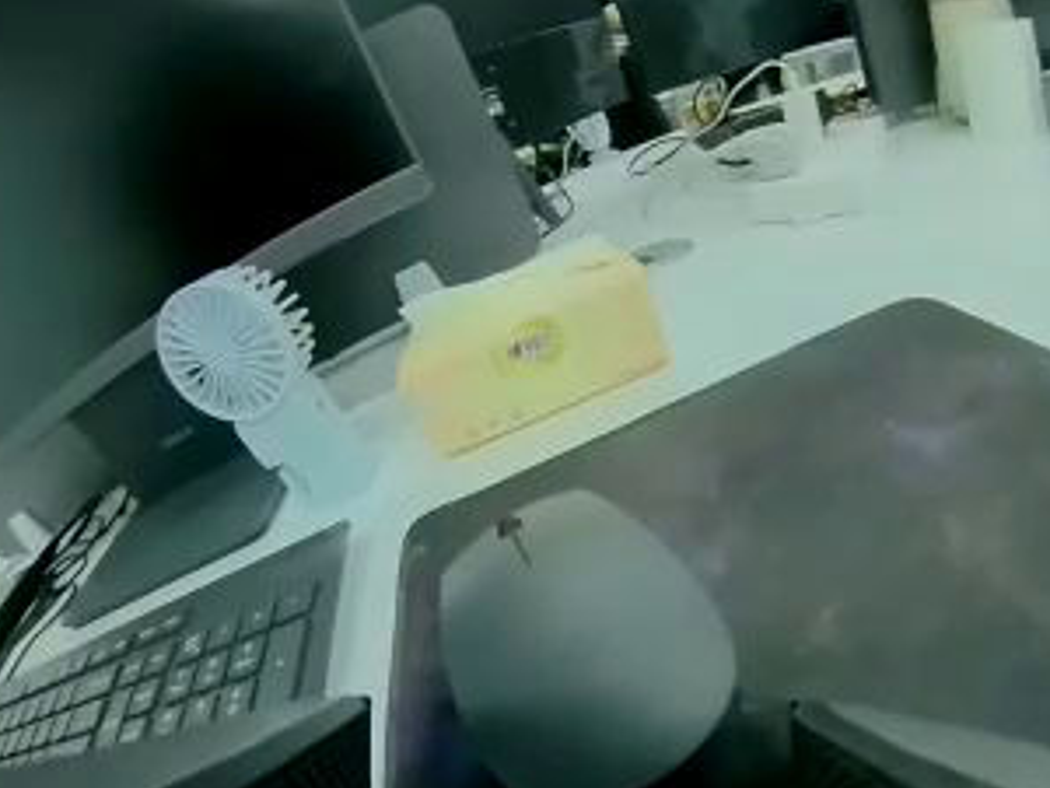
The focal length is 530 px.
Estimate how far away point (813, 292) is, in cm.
25.7
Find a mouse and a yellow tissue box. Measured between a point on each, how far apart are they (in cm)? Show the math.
Mouse: at (582, 646), depth ≈ 10.9 cm
Yellow tissue box: at (551, 334), depth ≈ 23.1 cm
Offset in the image plane ≈ 9.4 cm
Depth offset = 23.1 - 10.9 = 12.2 cm
Straight-line distance = √(offset in the image plane² + depth offset²) = √(9.4² + 12.2²) = 15.4 cm
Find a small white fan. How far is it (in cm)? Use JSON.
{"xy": [232, 334], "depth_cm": 21.2}
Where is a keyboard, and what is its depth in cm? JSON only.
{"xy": [232, 646], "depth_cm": 17.3}
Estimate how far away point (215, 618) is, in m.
0.19
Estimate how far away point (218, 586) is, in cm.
20.8
